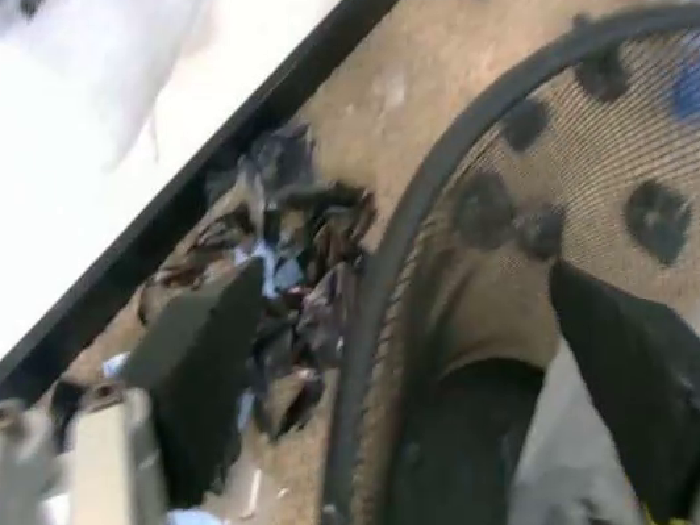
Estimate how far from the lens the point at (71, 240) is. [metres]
Approx. 0.318 metres.

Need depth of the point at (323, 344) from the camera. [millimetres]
Approx. 356 millimetres.

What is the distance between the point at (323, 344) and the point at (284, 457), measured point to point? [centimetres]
Approx. 7.4 centimetres.

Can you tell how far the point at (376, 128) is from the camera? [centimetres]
Approx. 42.7 centimetres.

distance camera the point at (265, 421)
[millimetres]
Approx. 343 millimetres.

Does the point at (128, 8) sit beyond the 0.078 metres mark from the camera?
Yep.

